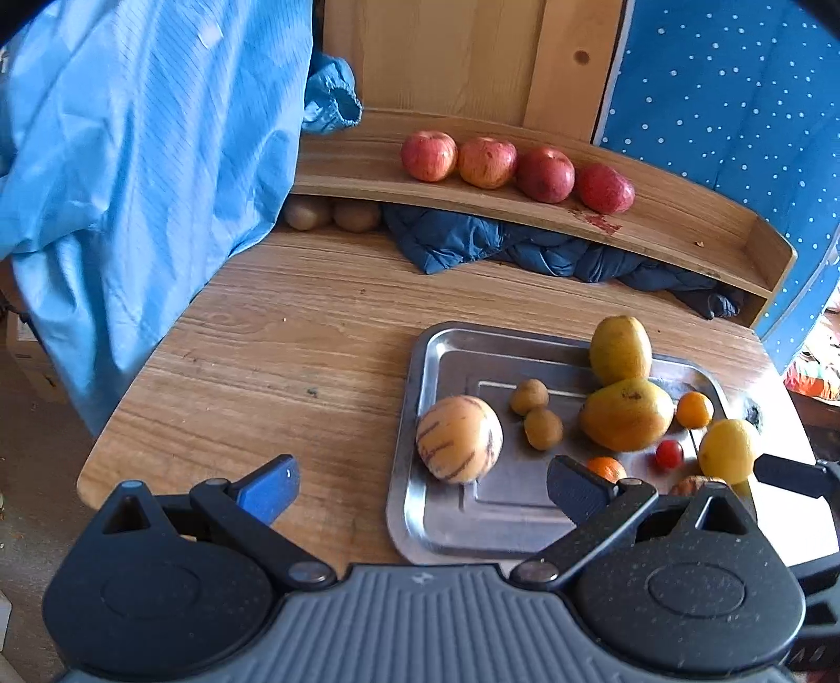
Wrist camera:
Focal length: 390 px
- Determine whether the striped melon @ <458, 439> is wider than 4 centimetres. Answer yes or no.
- Yes
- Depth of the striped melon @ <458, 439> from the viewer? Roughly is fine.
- Around 21 centimetres.
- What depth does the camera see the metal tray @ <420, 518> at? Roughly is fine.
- 22 centimetres, roughly.
